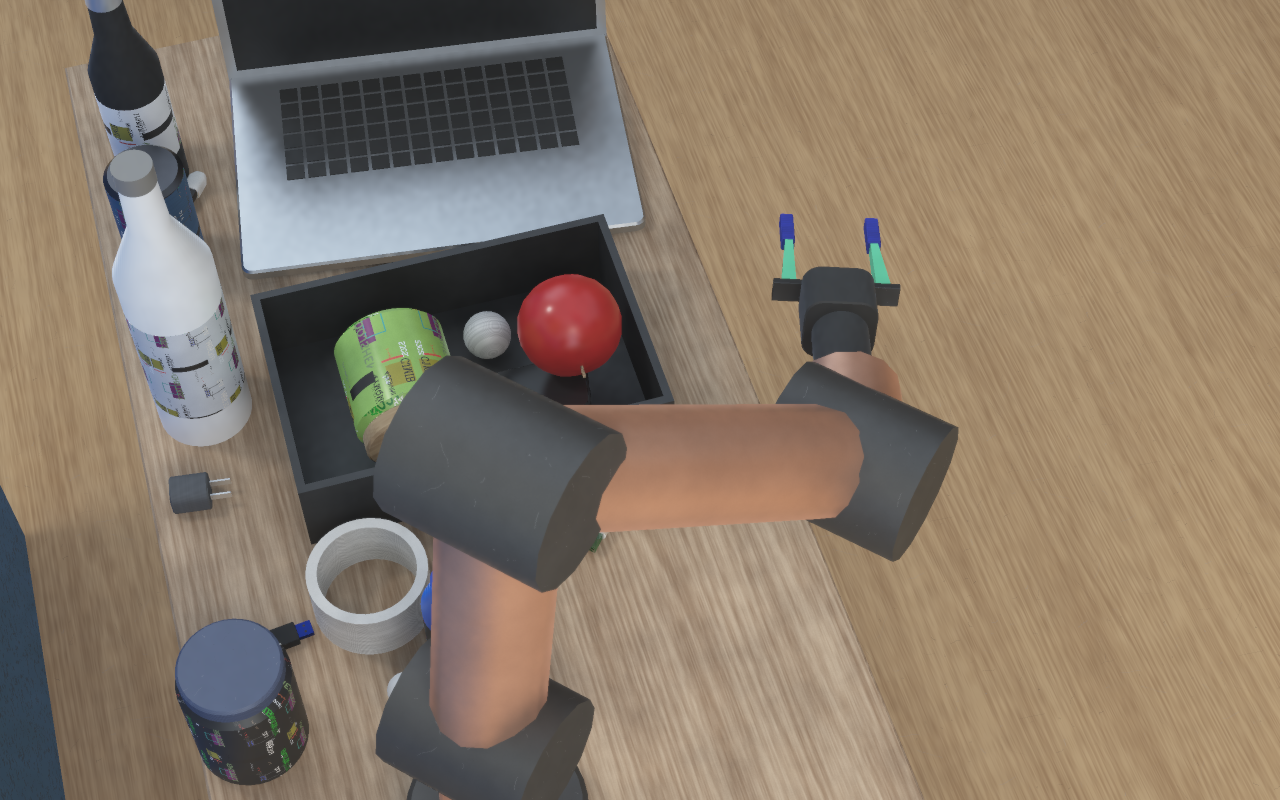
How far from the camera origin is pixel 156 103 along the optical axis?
5.658ft

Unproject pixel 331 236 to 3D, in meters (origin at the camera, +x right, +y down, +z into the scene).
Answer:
(-0.269, -0.143, 1.767)

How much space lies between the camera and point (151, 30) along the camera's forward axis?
2989 millimetres

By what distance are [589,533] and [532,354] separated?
18.14 inches

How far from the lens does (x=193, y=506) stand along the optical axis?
1.61 metres

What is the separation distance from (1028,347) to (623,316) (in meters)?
1.10

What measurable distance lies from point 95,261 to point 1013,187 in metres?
1.26

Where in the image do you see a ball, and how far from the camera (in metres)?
[487,335], 1.672 metres

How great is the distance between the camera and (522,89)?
6.128 ft

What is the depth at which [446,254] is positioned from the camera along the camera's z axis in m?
1.68

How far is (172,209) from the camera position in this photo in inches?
65.72

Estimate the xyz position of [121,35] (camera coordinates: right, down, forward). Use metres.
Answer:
(-0.427, -0.300, 1.666)

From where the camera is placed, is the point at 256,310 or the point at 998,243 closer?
the point at 256,310

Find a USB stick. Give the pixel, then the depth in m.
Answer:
[293,633], 1.547 m

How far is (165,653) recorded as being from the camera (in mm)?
2398

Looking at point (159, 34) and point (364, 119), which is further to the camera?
point (159, 34)

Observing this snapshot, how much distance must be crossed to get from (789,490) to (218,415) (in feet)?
1.86

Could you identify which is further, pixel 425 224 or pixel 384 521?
pixel 425 224

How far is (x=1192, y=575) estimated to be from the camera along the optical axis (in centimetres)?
245.8
